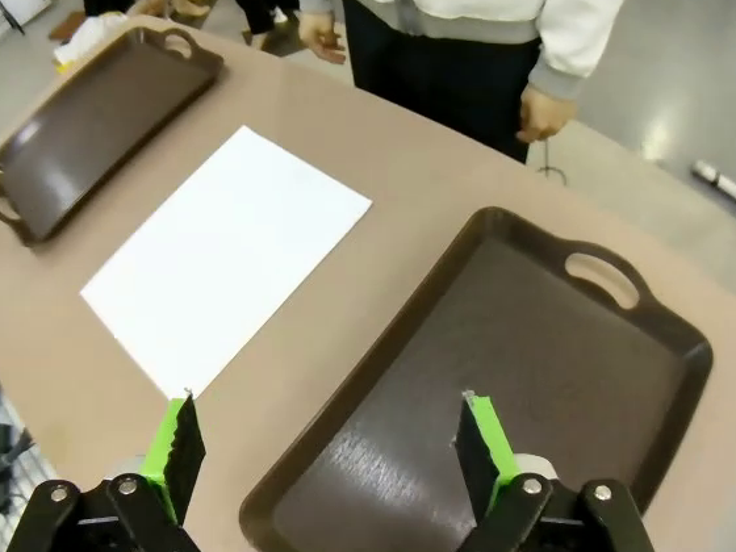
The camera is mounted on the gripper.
**Horizontal direction for moving the paper at (195, 283) to the dark brown handled tray at (594, 381)? (left/right)**
Right.

**vertically in the picture, does the dark brown handled tray at (594, 381) go down or up to reach the paper at (195, 283)?**
Up.

**Is the paper at (195, 283) narrow enough to fit between fingers that open to 100mm?**
No.

